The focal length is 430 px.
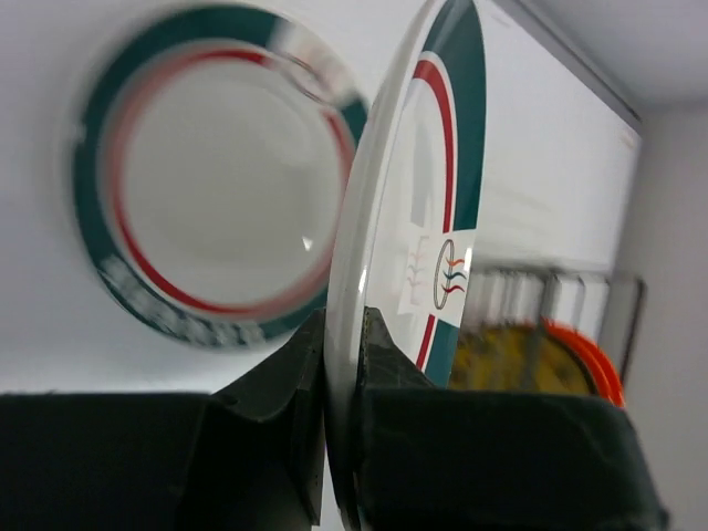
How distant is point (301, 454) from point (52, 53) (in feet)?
0.736

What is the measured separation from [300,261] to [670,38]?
54.8cm

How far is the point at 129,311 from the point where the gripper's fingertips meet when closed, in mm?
152

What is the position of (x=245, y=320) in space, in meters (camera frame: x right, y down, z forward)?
(-0.075, 0.033, 0.290)

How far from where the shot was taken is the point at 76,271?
0.221 m

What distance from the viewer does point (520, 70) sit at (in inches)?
17.68

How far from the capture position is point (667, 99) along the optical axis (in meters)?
0.674

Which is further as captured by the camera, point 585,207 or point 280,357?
point 585,207

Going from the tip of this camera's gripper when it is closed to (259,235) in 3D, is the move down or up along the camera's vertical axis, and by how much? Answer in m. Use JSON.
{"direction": "up", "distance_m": 0.040}

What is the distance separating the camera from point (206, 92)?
0.812 feet

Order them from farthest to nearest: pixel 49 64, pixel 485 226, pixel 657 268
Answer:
pixel 657 268 → pixel 485 226 → pixel 49 64

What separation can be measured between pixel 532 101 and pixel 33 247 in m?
0.476

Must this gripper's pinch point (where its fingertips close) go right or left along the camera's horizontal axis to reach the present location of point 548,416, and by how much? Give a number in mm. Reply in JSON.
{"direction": "right", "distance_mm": 21}

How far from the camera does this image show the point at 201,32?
0.787 ft

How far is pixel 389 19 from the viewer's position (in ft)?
1.066

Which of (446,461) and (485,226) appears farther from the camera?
(485,226)

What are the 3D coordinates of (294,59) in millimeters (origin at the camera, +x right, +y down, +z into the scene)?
(-41, -138, 280)

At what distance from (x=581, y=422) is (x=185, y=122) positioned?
25.8cm

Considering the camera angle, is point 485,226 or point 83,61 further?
point 485,226

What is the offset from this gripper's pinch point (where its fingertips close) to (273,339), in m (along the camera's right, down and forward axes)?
(-0.053, 0.032, 0.157)

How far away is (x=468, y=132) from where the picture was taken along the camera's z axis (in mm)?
212

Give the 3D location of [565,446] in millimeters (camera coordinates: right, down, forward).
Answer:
(15, 13, 31)

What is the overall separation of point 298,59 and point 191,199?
0.117 meters

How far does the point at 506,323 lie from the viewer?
0.405 metres

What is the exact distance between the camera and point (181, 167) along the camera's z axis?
0.246 m

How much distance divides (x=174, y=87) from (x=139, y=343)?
145 mm

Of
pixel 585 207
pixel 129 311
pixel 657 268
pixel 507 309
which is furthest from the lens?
pixel 657 268
